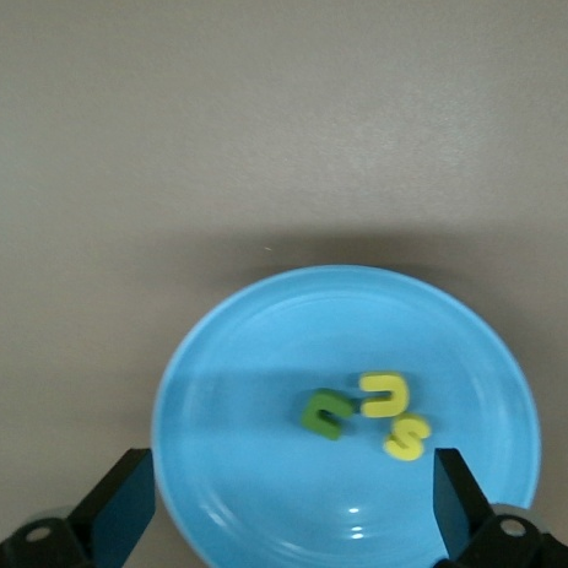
Does the blue plate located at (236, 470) lie closer than 0.3 m to the tips of the claw? Return JSON.
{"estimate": true}
